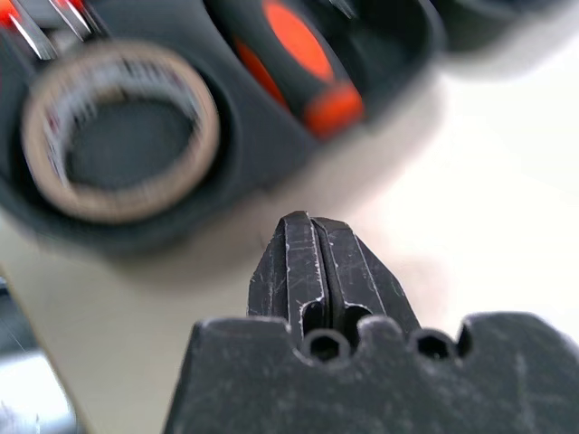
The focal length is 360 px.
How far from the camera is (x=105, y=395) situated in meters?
0.10

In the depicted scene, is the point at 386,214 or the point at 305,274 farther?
the point at 386,214

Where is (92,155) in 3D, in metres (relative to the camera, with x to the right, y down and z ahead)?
(-0.061, -0.018, 0.113)

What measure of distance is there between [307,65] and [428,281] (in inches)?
3.17

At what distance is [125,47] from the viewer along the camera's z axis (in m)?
0.12

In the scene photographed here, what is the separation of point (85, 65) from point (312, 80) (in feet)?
0.24

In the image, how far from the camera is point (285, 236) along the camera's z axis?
79mm

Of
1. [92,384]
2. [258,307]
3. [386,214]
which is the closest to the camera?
[258,307]

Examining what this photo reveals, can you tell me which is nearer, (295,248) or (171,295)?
(295,248)

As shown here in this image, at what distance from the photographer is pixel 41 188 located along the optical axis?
10.6 cm

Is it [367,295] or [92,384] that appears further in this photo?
[92,384]

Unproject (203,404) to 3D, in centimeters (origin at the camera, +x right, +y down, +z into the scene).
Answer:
(-1.0, 2.3, 4.3)

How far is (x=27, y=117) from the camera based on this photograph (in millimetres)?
109

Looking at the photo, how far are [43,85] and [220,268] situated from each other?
8.0 centimetres

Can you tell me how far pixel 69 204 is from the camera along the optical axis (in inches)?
4.15

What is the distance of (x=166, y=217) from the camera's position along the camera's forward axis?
11.0cm

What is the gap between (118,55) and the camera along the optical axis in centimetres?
11.8

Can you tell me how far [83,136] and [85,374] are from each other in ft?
0.24

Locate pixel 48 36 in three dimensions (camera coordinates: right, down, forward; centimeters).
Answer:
(-7.8, -5.8, 11.7)

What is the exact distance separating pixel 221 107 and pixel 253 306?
0.08 metres

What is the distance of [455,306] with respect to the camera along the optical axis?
0.12 meters

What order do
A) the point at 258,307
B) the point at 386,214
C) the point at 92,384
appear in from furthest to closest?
the point at 386,214, the point at 92,384, the point at 258,307
